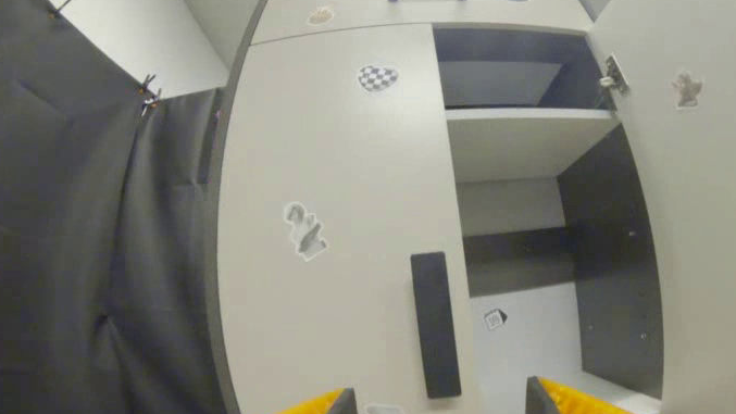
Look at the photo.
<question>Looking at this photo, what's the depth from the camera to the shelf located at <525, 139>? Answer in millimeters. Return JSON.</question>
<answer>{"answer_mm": 450}</answer>
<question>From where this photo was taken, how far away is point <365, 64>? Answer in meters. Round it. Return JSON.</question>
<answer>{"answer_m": 0.41}</answer>
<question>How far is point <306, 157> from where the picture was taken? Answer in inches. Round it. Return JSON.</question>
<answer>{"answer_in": 15}</answer>
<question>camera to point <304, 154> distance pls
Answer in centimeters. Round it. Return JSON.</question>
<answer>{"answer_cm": 38}</answer>
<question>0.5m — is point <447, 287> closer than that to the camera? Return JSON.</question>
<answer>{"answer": true}</answer>
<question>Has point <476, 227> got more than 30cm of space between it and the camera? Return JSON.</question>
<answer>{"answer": true}</answer>
